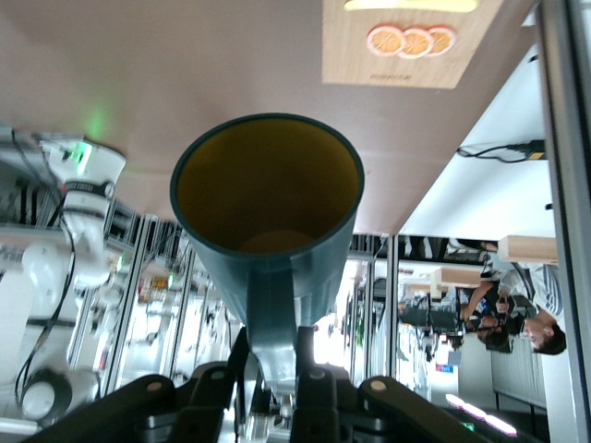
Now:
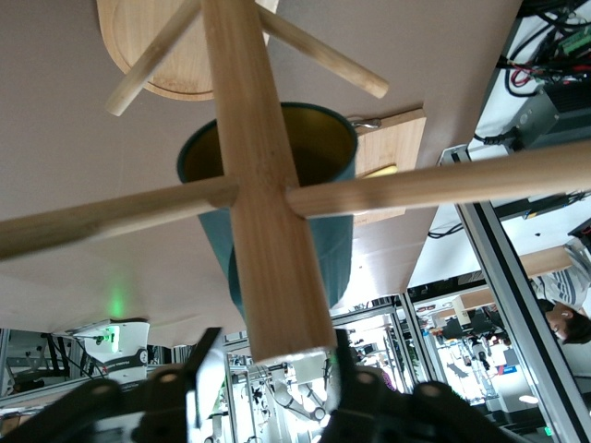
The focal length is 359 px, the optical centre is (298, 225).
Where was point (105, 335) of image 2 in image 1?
[74, 152]
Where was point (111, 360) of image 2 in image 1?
[73, 181]
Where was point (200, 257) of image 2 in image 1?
[204, 65]
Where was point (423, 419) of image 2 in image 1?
on the gripper
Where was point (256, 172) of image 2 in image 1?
out of view
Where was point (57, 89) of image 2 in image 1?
out of view
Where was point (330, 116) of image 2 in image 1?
out of view
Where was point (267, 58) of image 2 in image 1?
out of view
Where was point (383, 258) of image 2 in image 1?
[396, 170]
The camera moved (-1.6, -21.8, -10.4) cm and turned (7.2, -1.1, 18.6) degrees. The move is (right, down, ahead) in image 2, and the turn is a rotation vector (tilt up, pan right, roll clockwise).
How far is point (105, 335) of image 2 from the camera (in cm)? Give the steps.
Same point in image 1: (74, 152)
Lens distortion: small
Without the rotation = (74, 152) rotated by (-7.2, 1.1, -18.6) degrees = (80, 270)
Disparity in y = 270 − 335 = -65 px
Pixels from centre = 270 − 225 = 45 px
Depth = (focal length × move down − pixels from centre × move ahead) / disparity = (359 × (-21.8) − 45 × (-10.4)) / (-65) = (-7826.2 − (-468)) / (-65) = -7358.2 / (-65) = 113.2 cm
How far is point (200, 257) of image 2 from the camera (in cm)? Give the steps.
Same point in image 1: (204, 65)
Lens distortion: small
Without the rotation = (204, 65) rotated by (-7.2, 1.1, -18.6) degrees = (178, 151)
Disparity in y = 151 − 257 = -106 px
Pixels from centre = 151 − 225 = -74 px
Depth = (focal length × move down − pixels from centre × move ahead) / disparity = (359 × (-21.8) − (-74) × (-10.4)) / (-106) = (-7826.2 − 769.6) / (-106) = -8595.8 / (-106) = 81.1 cm
